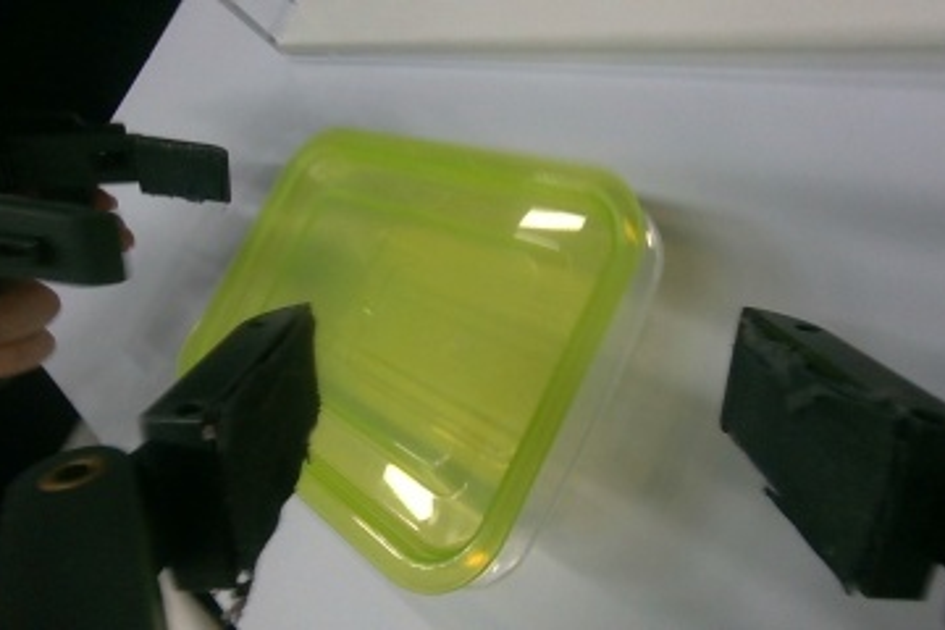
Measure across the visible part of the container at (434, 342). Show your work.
Physical size ≈ 15.7 cm
Opposite edges: (319, 516), (524, 156)
Size in the image = √((524 − 319)² + (516 − 156)²) = 414 px
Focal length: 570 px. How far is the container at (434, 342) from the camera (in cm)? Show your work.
Distance from the camera = focal length × physical size ÷ size in the image = 570 × 15.7 ÷ 414 = 21.6 cm
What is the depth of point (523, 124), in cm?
23.0
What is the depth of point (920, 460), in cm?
6.3
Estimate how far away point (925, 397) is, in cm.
6.7
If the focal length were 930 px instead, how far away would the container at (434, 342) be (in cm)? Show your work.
Distance from the camera = focal length × physical size ÷ size in the image = 930 × 15.7 ÷ 414 = 35.3 cm
